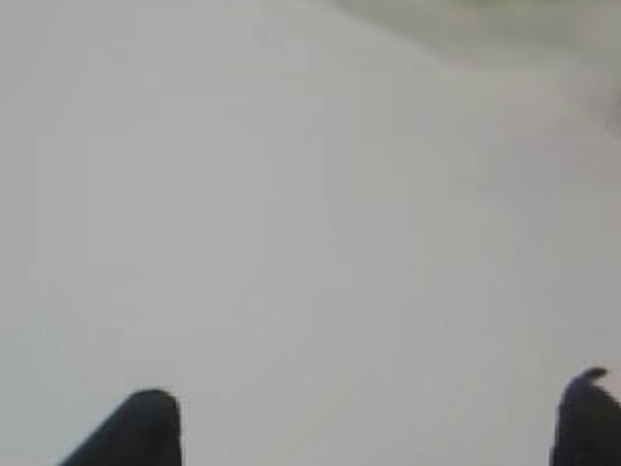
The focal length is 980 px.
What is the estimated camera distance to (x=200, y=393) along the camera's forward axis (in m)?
0.395

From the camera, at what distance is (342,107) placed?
19.03 inches

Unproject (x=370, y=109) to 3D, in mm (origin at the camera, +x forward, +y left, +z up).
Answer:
(482, -30, 61)

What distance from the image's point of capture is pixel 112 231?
0.442m

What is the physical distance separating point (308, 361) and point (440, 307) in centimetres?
6.1

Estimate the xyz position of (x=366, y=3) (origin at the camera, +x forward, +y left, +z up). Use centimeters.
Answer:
(52.8, -3.0, 12.5)

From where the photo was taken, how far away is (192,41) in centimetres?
51.2

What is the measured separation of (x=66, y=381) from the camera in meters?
0.399

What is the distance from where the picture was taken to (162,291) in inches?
16.66

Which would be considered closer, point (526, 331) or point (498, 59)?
point (526, 331)

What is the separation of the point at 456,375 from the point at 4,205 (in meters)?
0.216

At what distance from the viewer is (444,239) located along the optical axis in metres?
0.436

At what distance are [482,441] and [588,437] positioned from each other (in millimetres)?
285

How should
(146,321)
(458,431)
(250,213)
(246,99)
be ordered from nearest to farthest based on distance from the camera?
1. (458,431)
2. (146,321)
3. (250,213)
4. (246,99)

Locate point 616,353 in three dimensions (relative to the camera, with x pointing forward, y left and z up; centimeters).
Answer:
(40.1, -12.5, -4.9)

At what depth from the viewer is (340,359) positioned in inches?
15.85

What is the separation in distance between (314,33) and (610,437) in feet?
1.416

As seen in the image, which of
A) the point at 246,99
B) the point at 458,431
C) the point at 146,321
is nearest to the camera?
the point at 458,431

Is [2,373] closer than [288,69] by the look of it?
Yes

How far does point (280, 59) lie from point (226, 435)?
206 millimetres

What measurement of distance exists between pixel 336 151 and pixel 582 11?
0.542 ft

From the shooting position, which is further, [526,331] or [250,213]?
[250,213]

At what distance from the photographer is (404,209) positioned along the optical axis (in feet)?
1.464
